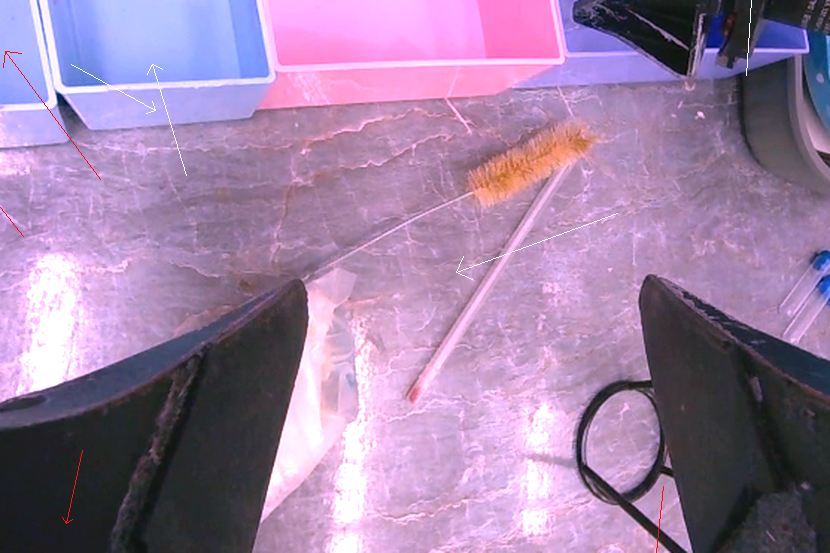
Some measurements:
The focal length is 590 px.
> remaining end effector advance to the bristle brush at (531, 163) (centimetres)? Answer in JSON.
{"value_cm": 17.5}
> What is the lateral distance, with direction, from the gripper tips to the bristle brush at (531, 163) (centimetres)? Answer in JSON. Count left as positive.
{"left_cm": -3.4}
